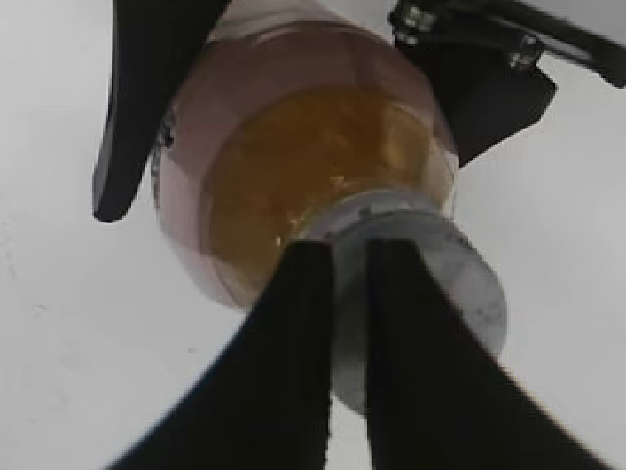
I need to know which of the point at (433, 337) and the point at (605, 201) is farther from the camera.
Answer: the point at (605, 201)
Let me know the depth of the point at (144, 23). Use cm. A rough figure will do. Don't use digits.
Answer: sixteen centimetres
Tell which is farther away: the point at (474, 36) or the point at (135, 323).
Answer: the point at (135, 323)
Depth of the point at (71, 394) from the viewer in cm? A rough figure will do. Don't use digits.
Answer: thirty-seven centimetres
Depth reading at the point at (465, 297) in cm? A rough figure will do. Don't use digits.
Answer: twelve centimetres
